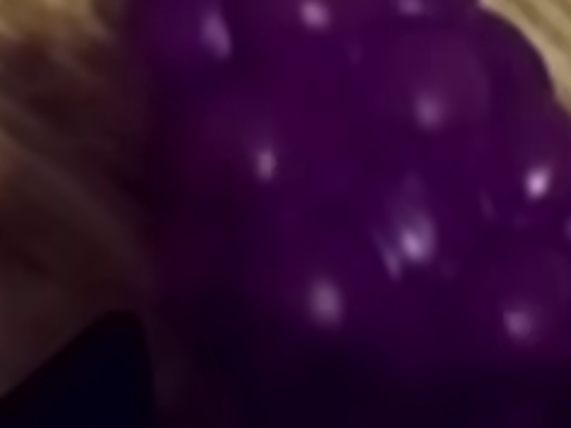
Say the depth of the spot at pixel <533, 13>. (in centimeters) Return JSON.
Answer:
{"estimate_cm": 14.5}
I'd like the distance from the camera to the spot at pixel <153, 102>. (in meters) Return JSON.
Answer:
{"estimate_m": 0.117}
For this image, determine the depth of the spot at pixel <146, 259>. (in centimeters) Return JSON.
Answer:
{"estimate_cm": 15.3}
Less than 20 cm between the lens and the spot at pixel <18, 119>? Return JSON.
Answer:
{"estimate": true}
